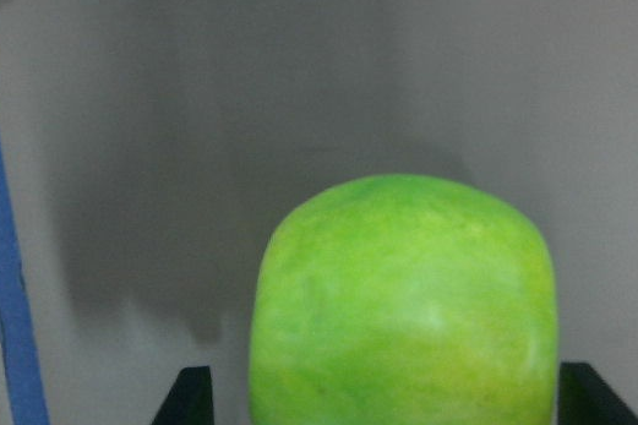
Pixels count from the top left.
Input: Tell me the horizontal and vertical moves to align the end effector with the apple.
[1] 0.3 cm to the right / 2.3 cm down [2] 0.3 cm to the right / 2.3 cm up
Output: 2
